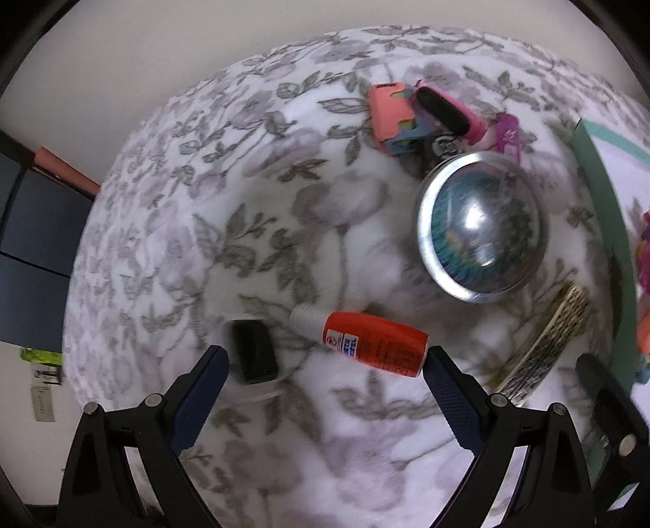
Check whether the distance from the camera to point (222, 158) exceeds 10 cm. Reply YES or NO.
YES.
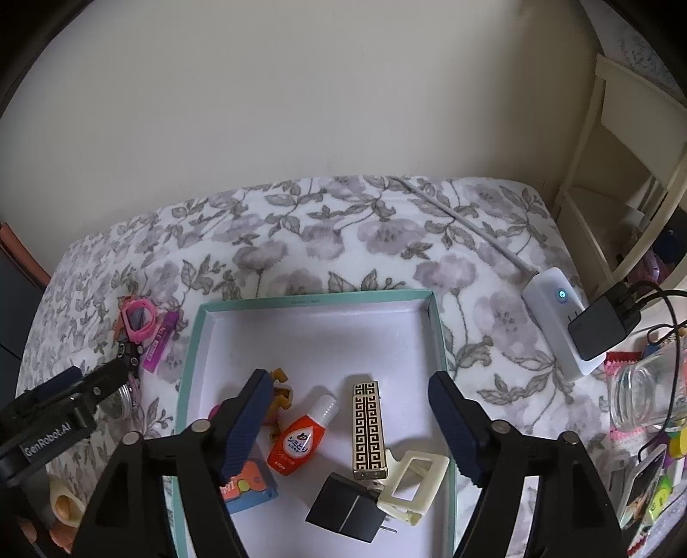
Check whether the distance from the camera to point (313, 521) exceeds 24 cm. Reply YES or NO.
NO.
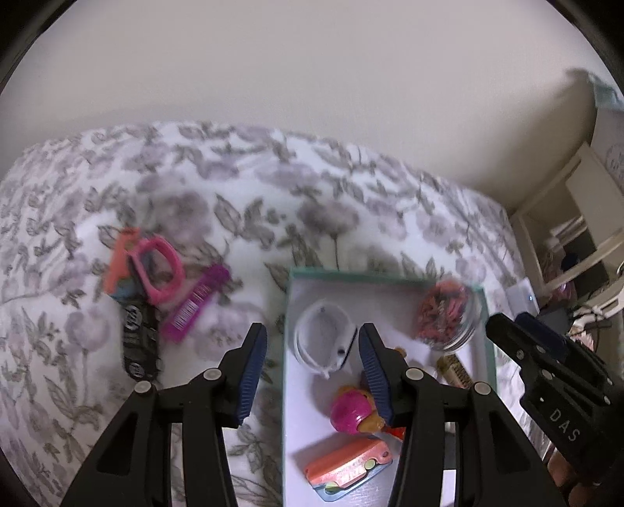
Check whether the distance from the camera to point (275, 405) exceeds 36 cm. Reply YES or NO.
NO.
